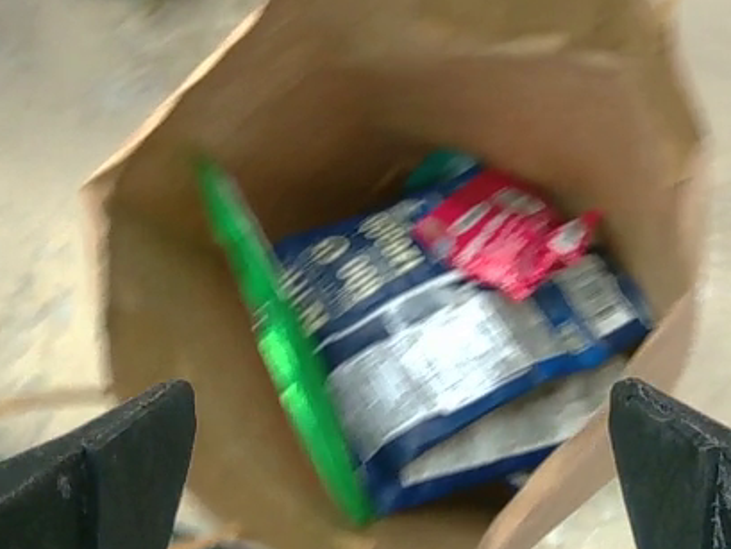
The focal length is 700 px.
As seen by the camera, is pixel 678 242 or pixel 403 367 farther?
pixel 403 367

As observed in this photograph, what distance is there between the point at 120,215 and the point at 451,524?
21.4cm

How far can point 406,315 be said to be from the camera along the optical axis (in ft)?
1.21

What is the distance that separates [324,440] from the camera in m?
0.29

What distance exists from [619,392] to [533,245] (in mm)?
251

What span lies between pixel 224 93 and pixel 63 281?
423 mm

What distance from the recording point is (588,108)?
32.7 cm

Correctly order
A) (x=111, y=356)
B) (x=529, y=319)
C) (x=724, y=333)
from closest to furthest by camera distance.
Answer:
1. (x=111, y=356)
2. (x=529, y=319)
3. (x=724, y=333)

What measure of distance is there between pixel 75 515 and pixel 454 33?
0.876 feet

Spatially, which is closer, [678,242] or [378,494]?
[678,242]

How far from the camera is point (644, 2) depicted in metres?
0.25

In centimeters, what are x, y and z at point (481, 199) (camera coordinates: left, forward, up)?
(-7.0, 41.9, 4.4)

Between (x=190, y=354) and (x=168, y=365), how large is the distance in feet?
0.05

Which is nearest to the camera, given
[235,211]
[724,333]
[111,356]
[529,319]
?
[111,356]

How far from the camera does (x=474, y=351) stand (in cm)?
36.0

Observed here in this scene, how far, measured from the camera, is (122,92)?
683 millimetres

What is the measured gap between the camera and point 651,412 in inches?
4.82

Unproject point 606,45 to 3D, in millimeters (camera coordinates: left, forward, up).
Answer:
(-98, 285, 93)

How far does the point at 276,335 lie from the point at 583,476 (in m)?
0.14

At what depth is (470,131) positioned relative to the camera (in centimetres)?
40.4

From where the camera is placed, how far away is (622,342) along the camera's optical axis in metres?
0.40

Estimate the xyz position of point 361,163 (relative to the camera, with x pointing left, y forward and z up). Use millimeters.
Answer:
(2, 451, 70)

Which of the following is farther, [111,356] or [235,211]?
[235,211]
